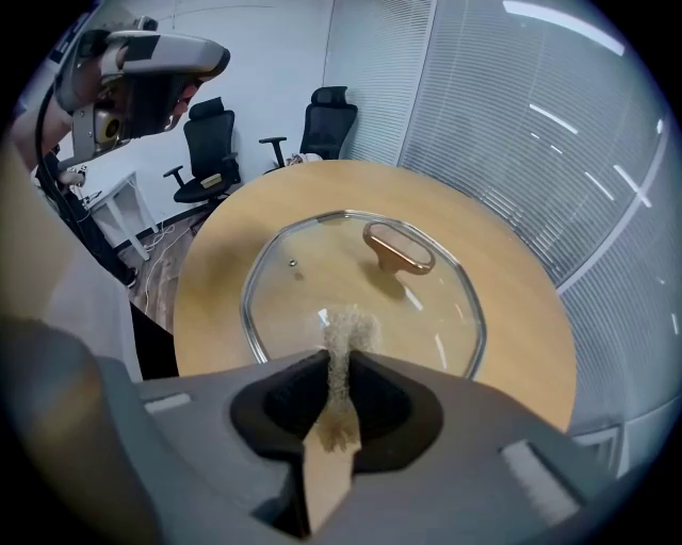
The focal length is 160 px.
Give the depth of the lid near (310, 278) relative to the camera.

approx. 193 mm

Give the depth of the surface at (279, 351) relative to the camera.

approx. 135 mm

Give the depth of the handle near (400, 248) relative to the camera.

approx. 139 mm

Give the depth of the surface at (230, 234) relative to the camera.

approx. 227 mm

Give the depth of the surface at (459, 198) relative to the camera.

approx. 541 mm

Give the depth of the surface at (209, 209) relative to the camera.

approx. 1446 mm

